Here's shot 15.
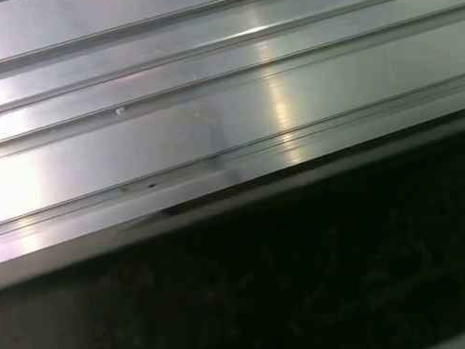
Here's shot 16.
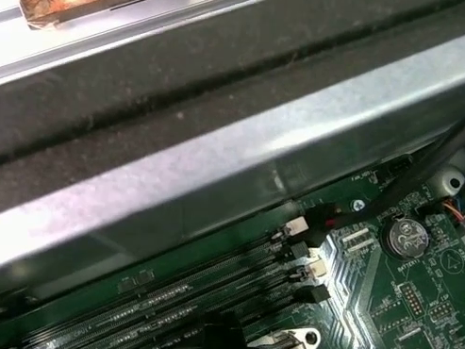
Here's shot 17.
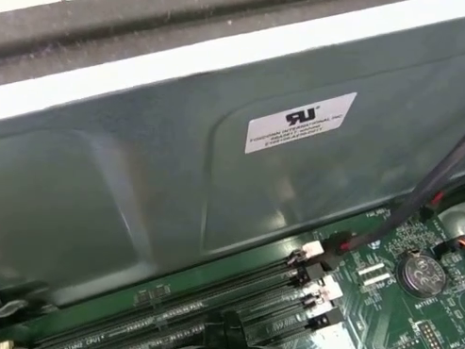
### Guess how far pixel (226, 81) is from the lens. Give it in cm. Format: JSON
{"answer_cm": 7.4}

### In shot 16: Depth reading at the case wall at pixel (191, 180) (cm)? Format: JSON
{"answer_cm": 3.9}

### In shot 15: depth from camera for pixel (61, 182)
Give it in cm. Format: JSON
{"answer_cm": 19.1}

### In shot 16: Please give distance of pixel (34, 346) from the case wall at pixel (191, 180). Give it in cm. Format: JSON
{"answer_cm": 16.4}

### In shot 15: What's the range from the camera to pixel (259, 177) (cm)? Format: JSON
{"answer_cm": 21.1}

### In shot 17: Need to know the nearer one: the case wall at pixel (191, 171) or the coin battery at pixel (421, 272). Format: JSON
{"answer": "case wall"}

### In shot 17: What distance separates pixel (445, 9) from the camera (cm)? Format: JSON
{"answer_cm": 6.4}

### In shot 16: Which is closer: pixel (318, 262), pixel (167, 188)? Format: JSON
{"answer": "pixel (167, 188)"}

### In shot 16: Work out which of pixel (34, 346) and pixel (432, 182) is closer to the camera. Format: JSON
{"answer": "pixel (34, 346)"}

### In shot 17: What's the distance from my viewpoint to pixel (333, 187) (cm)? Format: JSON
{"answer_cm": 15.8}

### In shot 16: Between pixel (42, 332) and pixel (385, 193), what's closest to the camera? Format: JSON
{"answer": "pixel (385, 193)"}

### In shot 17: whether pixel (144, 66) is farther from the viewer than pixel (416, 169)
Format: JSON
{"answer": false}

